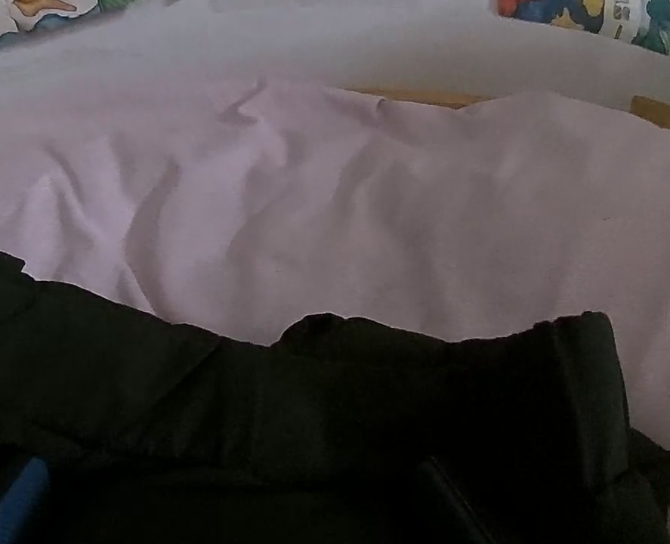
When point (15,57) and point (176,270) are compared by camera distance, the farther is point (15,57).
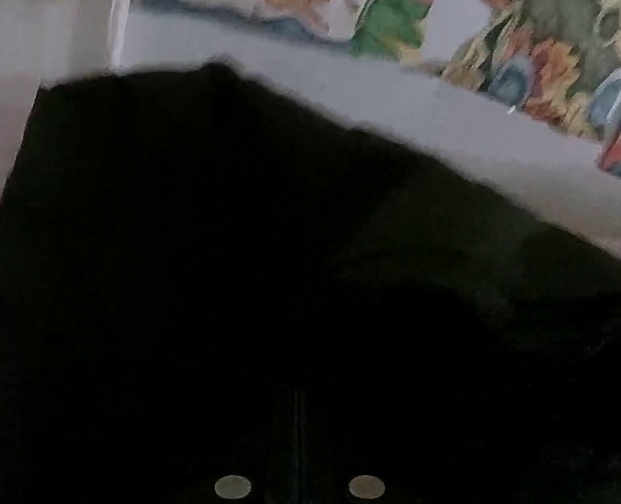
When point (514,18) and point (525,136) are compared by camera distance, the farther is point (525,136).
